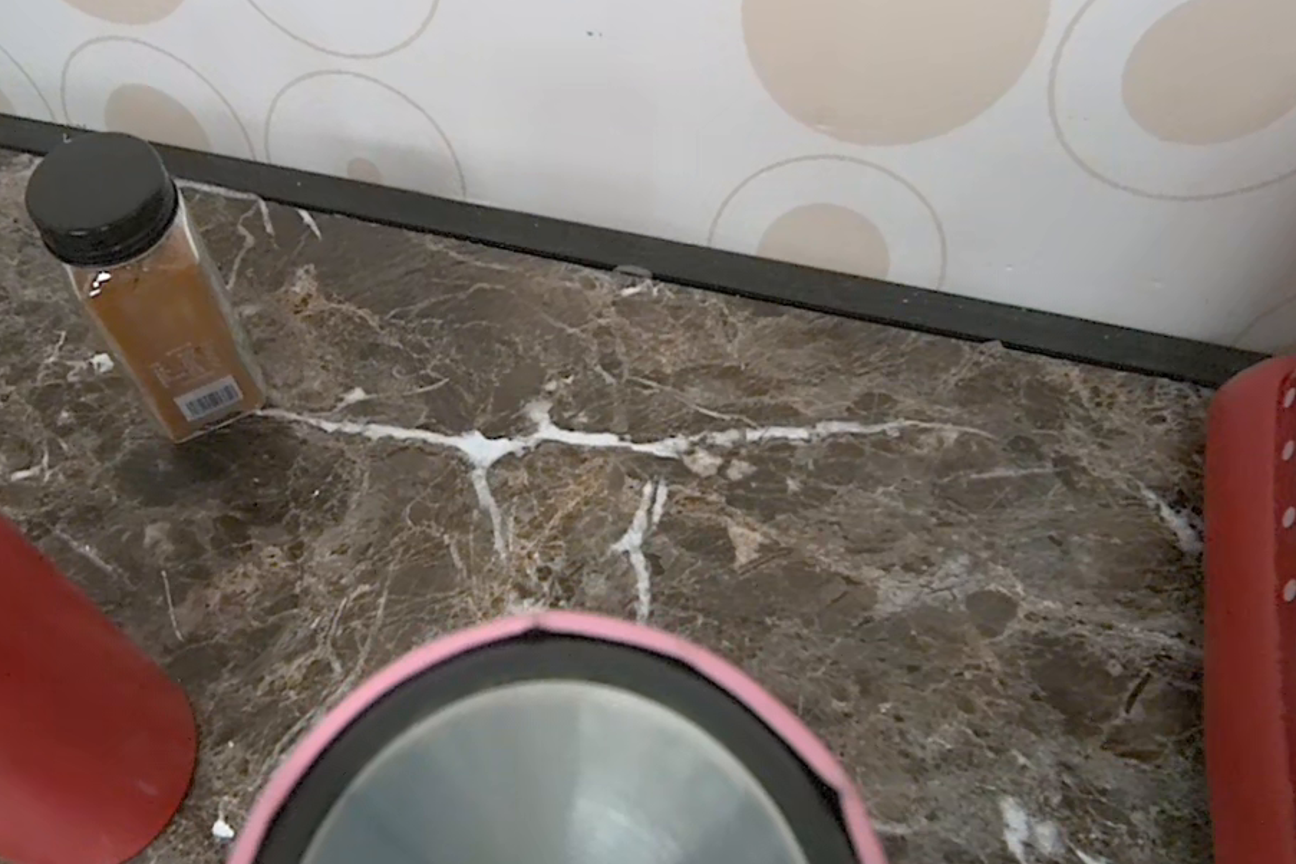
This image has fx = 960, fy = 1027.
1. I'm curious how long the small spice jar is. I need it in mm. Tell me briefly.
108 mm end to end.
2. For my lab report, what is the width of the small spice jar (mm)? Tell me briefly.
40 mm, roughly.
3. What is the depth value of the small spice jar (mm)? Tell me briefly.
294 mm or so.
